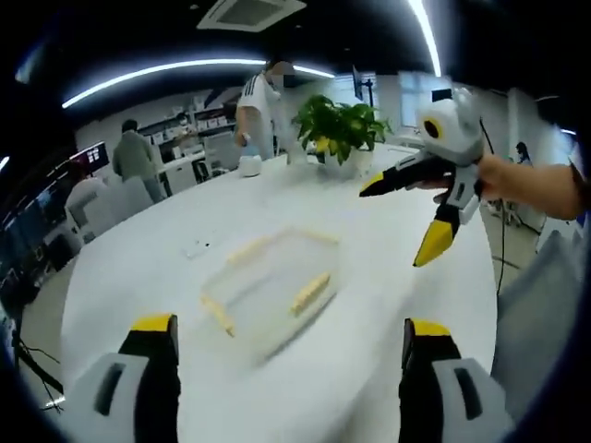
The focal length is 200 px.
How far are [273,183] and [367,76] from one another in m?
5.650

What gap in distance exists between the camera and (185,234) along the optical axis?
48.4 centimetres

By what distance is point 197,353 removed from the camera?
201mm

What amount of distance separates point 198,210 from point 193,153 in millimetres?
3624

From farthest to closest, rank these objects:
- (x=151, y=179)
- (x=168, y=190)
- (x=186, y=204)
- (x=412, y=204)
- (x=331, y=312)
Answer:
1. (x=168, y=190)
2. (x=151, y=179)
3. (x=186, y=204)
4. (x=412, y=204)
5. (x=331, y=312)

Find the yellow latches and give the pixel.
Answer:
(310, 293)

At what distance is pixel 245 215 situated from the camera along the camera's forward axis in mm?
542

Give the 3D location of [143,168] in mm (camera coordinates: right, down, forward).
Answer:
(-1760, -711, 1726)

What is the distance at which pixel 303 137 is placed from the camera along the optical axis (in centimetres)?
69.7

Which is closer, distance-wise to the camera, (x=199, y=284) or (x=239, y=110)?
(x=199, y=284)

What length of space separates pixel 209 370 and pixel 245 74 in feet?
20.303

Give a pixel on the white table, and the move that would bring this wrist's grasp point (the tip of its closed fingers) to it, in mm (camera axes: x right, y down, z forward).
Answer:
[138, 268], offset (-382, 48, 246)

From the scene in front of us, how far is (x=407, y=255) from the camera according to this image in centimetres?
32.5

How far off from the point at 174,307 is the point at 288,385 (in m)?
0.227

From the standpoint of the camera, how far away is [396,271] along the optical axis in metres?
0.296

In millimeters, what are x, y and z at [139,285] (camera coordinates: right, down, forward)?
(-334, 125, 317)

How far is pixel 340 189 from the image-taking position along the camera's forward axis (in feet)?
2.082

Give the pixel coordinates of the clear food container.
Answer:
(268,286)

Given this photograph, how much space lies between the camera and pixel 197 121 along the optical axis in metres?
4.369

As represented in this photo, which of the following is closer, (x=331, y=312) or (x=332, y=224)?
(x=331, y=312)
